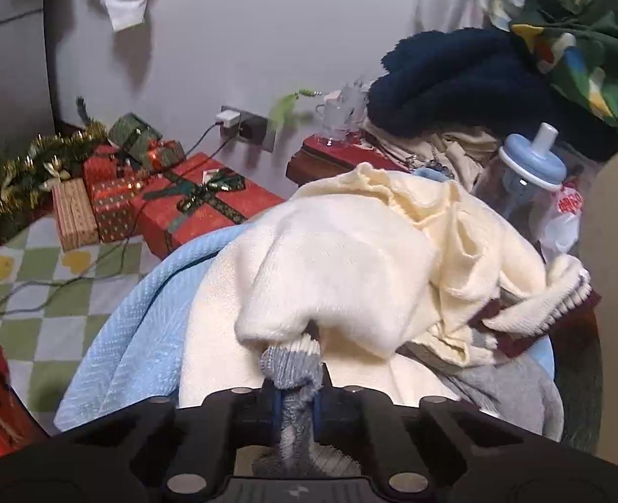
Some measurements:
> Nearer to camera: pixel (219,165), or the light blue cloth at (138,338)?
[A] pixel (219,165)
[B] the light blue cloth at (138,338)
B
> what is distance of the grey ribbed cuff at (292,363) to the camera
[A] 4.8 inches
[B] 2.4 inches
A
> Give me the range from the camera to the navy fleece at (467,75).
[A] 32.5 inches
[B] 68.3 inches
[C] 15.5 inches
[D] 7.4 inches
C
> Determine whether pixel (431,3) is located at a distance greater than 13 inches from the camera.
[A] No
[B] Yes
B
> Tell me how far into the scene the blue-capped bottle at (532,171) sits, measured from the camera.
[A] 9.0 inches
[B] 13.8 inches
[C] 5.8 inches
B
> Give me the range from the camera to the green checked mat at (47,298).
[A] 30.2 inches
[B] 15.3 inches
[C] 7.7 inches
A
> Looking at this photo, is the grey garment at (512,389) or pixel (592,97) farther from where the picture was taken?
[A] the grey garment at (512,389)
[B] pixel (592,97)
B
> For this photo, is pixel (33,40) or pixel (160,498) closer to the camera?
[A] pixel (33,40)
[B] pixel (160,498)
B
